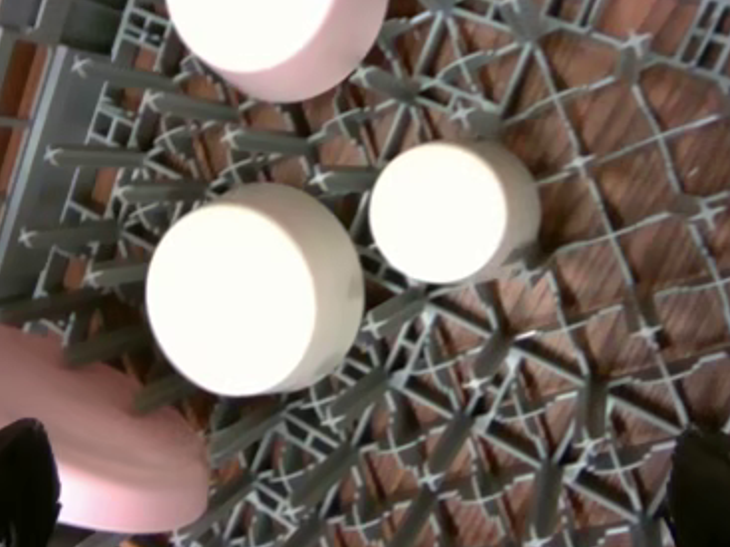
> The dish rack at (717, 42) right of the gripper? Format: JSON
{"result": true}
> Report the distance the dish rack at (717, 42) lies ahead of the fingertips along the gripper's heading. Use cm. Format: JSON
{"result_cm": 26.0}
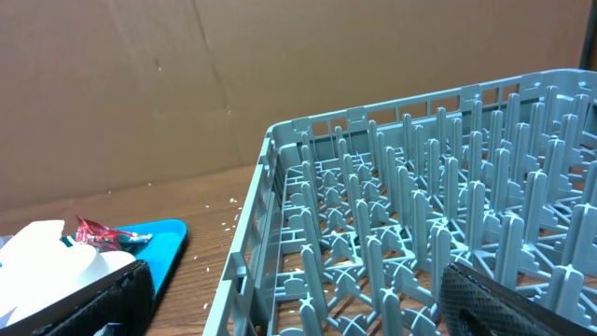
> The red shiny snack wrapper at (98, 236) right of the gripper? Format: JSON
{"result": false}
> Report the distance the red shiny snack wrapper at (98, 236) lies ahead of the fingertips along the gripper's heading. Use cm. Format: JSON
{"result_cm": 26.9}
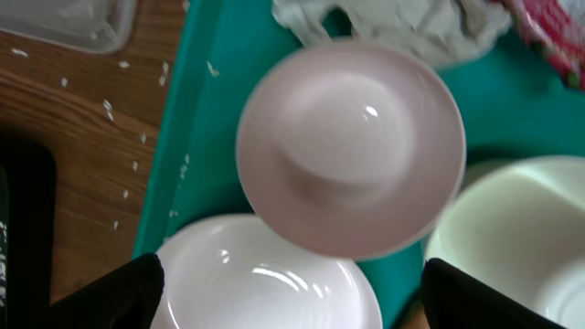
> The teal tray at (523, 113) right of the gripper? Format: JSON
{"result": true}
> Report the distance the teal tray at (523, 113) lies ahead of the fingertips along the gripper's heading. Use cm. Format: JSON
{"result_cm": 11.2}
